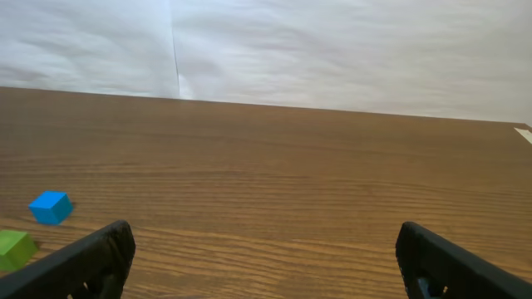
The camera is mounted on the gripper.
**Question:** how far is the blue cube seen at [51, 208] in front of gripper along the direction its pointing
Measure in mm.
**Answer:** about 158 millimetres

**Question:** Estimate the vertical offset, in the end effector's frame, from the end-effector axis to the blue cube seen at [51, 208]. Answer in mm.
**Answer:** down by 124 millimetres

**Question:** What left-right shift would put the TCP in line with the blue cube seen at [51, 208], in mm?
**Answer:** left by 242 millimetres

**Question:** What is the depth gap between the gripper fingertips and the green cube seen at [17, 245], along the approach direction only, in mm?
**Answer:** about 107 millimetres

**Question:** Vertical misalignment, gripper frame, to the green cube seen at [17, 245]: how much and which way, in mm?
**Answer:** down by 126 millimetres

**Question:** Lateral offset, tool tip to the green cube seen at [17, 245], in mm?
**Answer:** left by 237 millimetres

